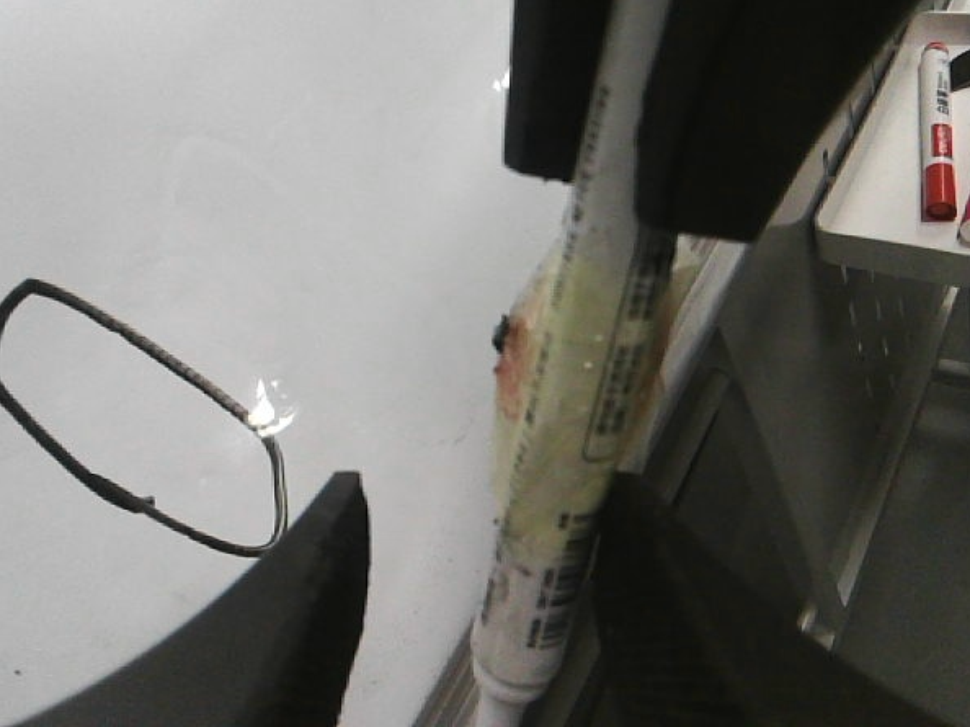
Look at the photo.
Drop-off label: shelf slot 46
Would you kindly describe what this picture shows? A dark gripper and a white marker are seen close up over a glossy white surface, with a dark line on the left and a tray of writing tools on the right.
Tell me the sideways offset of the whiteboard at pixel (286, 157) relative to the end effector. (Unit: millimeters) Left: 53 millimetres
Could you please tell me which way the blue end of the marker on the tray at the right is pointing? Its end is red, not blue.
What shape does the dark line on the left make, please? An uneven, elongated loop.
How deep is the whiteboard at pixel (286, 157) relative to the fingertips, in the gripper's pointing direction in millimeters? 127 millimetres
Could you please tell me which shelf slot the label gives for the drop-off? The label gives shelf slot 46.
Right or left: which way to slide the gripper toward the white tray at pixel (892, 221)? Right
